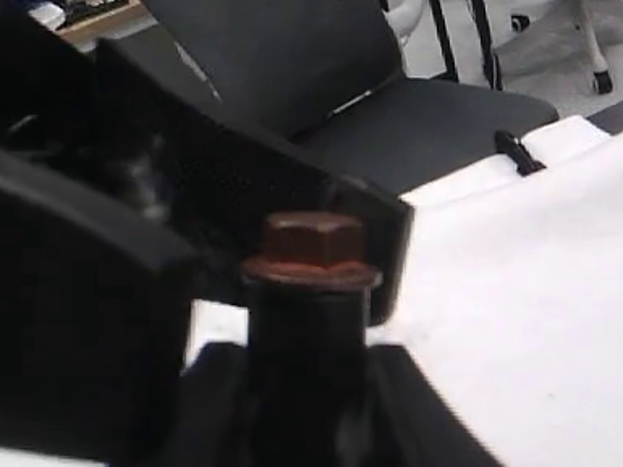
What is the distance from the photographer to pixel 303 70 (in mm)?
1579

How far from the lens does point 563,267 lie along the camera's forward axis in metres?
0.577

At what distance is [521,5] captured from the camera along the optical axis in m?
2.732

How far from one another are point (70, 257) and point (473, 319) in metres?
0.510

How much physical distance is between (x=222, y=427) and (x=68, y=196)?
34 mm

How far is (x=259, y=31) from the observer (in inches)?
59.18

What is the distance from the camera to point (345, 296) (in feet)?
0.349

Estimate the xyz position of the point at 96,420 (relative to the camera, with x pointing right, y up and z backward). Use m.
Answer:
(-0.021, -0.018, -0.077)

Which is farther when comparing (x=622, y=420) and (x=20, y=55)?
(x=622, y=420)

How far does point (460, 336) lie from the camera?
1.807 feet

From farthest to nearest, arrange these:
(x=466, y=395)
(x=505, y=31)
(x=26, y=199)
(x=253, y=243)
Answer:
1. (x=505, y=31)
2. (x=466, y=395)
3. (x=253, y=243)
4. (x=26, y=199)

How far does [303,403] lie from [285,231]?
2.3 cm

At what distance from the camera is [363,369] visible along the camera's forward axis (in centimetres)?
11.0

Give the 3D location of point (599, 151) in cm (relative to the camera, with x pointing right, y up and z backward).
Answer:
(23.5, 6.8, -64.8)

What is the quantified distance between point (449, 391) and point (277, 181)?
40.5 centimetres

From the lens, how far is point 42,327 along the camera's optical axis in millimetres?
76

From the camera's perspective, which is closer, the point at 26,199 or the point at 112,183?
the point at 26,199

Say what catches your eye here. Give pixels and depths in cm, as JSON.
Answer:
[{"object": "sleeve", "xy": [303, 391], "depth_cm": 10.7}]
